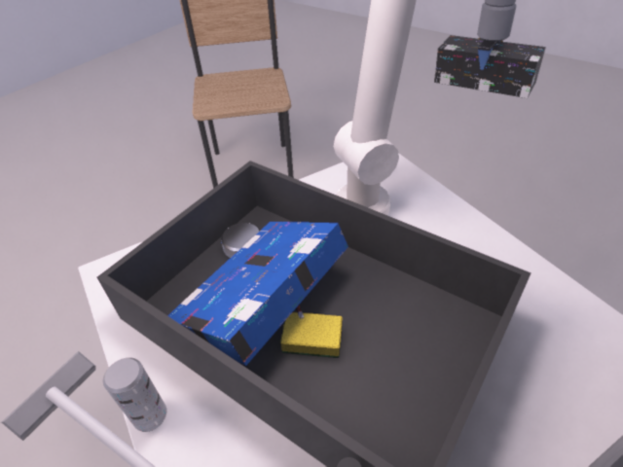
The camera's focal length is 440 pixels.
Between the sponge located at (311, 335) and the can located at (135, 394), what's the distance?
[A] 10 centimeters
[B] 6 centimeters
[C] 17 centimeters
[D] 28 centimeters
D

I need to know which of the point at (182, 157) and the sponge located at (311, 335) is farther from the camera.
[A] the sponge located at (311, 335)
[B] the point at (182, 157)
B

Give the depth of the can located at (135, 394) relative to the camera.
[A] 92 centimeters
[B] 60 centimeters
B

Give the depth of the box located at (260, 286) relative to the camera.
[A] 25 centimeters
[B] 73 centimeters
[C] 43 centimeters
B

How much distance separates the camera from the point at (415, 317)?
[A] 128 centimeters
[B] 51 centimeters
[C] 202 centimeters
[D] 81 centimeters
D

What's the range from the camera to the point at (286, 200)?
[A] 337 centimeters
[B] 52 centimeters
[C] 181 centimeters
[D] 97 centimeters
D

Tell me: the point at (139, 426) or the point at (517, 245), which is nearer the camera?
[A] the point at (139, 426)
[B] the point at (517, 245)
A

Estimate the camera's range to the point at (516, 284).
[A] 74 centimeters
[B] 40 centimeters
A

